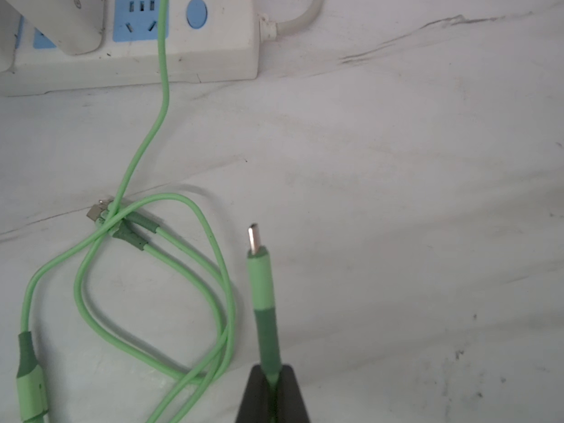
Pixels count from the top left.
**Is it the surface at [37, 95] or the surface at [181, 393] that's farther from the camera?**
surface at [37, 95]

**From the camera, how far is the surface at [410, 19] (cm)? Just the number.**
22.2

**Is the surface at [507, 12] further back in the scene than the surface at [120, 13]? Answer yes or no.**
yes

**How long would a straight line from the surface at [181, 393] to the surface at [120, 13] be (cm)? Just the number.**
20.9

**Based on this photo, what's the distance between the surface at [410, 19] and the surface at [37, 95] (cm)? Just the number.**
26.4

**camera to the surface at [159, 302] distance pls
I need it in cm. Just the number.**
17.3

